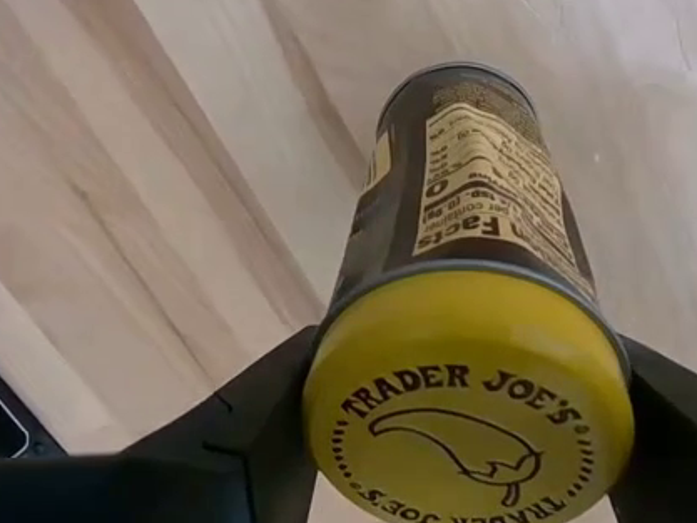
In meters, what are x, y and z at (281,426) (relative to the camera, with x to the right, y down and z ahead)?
(-0.008, 0.021, 0.071)

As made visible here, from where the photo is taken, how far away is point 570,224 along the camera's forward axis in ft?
0.326

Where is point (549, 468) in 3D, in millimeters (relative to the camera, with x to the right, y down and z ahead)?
(29, 30, 77)

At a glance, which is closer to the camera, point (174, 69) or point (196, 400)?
point (174, 69)

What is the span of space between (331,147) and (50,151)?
0.121m

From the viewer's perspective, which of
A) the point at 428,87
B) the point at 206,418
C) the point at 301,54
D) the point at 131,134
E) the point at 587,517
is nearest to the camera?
the point at 206,418

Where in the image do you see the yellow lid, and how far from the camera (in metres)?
(472, 401), 0.074 metres

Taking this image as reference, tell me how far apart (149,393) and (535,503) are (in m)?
0.237

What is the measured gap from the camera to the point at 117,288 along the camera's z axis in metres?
0.257

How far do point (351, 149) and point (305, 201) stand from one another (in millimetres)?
29

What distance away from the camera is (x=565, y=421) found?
0.237 feet

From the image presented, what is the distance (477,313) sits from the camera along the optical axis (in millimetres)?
70

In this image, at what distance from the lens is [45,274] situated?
10.42 inches

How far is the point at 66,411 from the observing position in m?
0.300

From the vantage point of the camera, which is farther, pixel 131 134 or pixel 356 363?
pixel 131 134

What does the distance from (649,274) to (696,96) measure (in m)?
0.065

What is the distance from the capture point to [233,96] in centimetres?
20.7

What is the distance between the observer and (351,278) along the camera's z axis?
0.299ft
